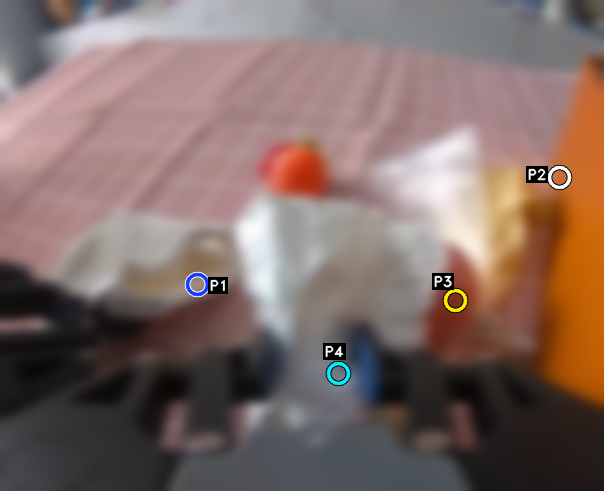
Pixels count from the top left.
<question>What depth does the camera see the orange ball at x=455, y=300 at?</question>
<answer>18.6 centimetres</answer>
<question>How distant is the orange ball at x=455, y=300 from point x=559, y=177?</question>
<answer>16.7 centimetres</answer>
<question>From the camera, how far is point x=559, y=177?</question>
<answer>25.6 centimetres</answer>
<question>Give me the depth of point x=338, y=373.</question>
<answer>11.8 centimetres</answer>
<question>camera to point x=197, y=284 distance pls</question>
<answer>21.9 centimetres</answer>
